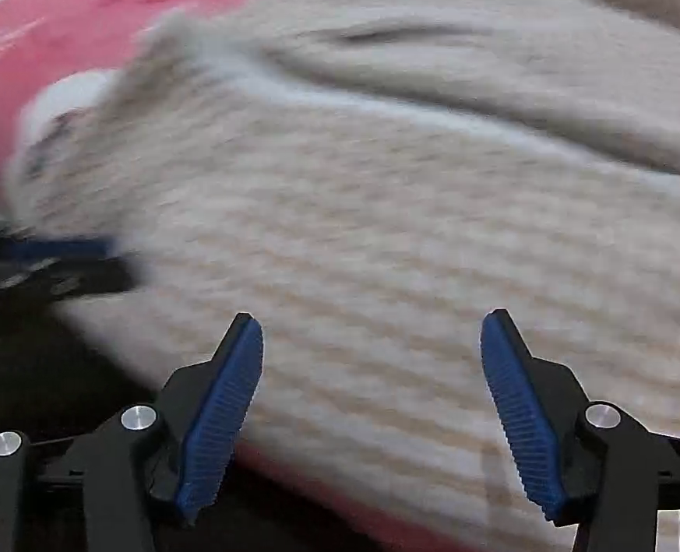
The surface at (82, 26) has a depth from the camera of 43 centimeters.
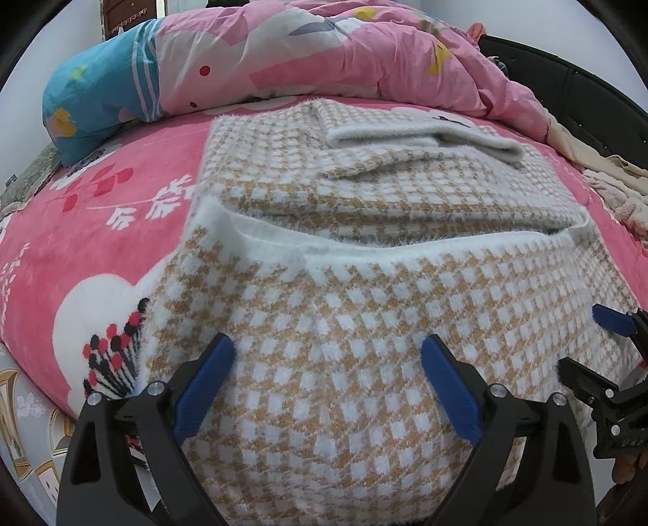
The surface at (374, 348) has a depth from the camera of 10 centimeters.
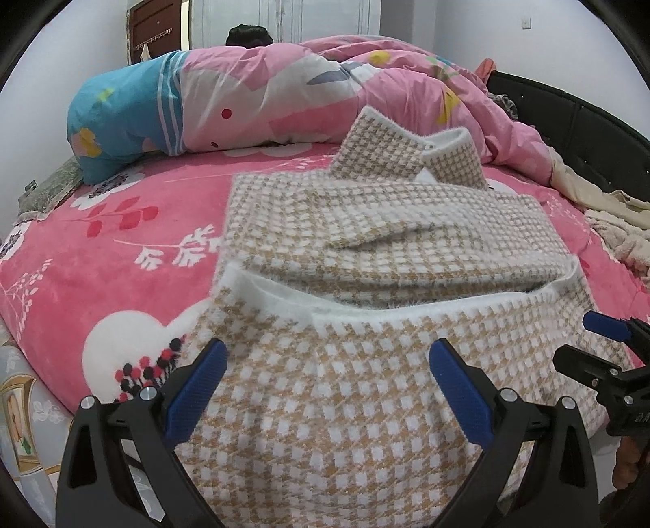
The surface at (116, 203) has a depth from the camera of 32 centimeters.
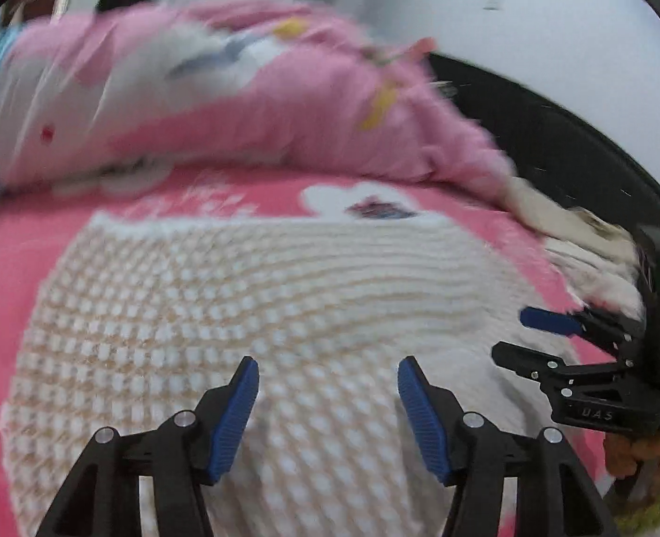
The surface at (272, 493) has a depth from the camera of 9 centimeters.
